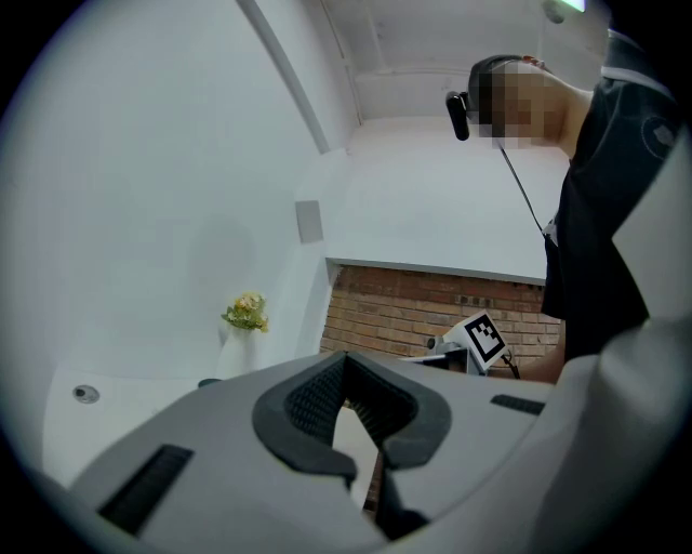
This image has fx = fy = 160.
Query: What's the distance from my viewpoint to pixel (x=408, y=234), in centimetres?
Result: around 77.6 cm
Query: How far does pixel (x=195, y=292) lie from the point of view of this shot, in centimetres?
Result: around 40.2 cm
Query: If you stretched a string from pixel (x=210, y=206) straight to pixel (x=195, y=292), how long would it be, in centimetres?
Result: around 27.8 cm
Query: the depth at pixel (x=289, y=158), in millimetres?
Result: around 694 mm
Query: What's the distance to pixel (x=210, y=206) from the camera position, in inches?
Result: around 16.2 in
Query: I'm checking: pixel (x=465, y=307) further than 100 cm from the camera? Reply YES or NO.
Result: NO
